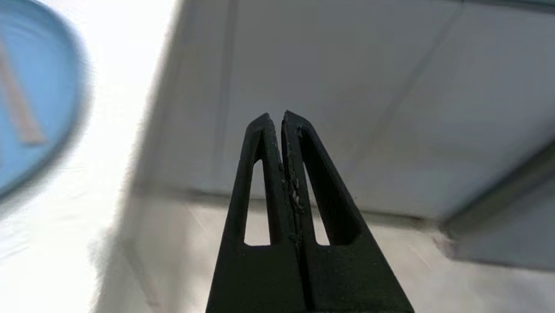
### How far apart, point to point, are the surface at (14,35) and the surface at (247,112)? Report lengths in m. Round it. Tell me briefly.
Approximately 0.53m.

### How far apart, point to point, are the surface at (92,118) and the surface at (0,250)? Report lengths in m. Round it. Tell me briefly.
Approximately 0.09m.

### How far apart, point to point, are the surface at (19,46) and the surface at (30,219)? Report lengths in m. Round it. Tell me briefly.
Approximately 0.14m.

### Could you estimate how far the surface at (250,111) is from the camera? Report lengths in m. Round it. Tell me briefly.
Approximately 0.78m.

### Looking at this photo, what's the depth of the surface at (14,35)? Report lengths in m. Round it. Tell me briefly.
Close to 0.26m.

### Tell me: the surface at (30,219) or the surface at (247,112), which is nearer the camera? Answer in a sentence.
Pretty sure it's the surface at (30,219).

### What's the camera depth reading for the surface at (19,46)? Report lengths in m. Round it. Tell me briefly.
About 0.26m from the camera.

